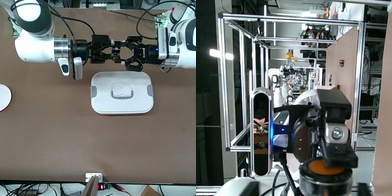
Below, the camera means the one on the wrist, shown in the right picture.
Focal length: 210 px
Using the gripper's own axes, the move from the fingertips to the orange cap at pixel (324, 170) is 1 centimetre right, 3 centimetres up and 2 centimetres back.
